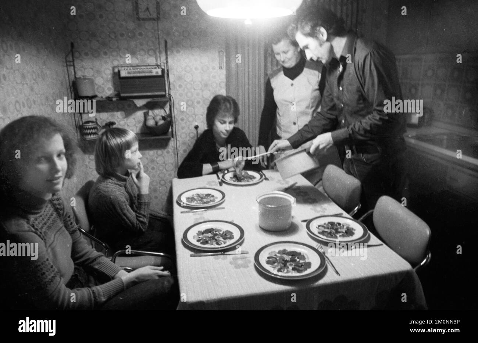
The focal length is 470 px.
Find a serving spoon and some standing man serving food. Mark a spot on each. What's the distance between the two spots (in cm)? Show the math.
Serving spoon: at (253, 156), depth ≈ 245.2 cm
Standing man serving food: at (353, 104), depth ≈ 259.4 cm
Difference in the image plane ≈ 62.4 cm
Depth difference = 259.4 − 245.2 = 14.2 cm
Distance = √(difference in the image plane² + depth difference²) = √(62.4² + 14.2²) = 64.0 cm
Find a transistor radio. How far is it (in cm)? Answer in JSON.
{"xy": [141, 81], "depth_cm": 310.7}
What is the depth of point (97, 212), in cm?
219.6
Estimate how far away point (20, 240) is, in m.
1.524
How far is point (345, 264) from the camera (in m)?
1.739
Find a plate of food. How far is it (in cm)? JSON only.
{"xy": [289, 260], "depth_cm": 175.0}
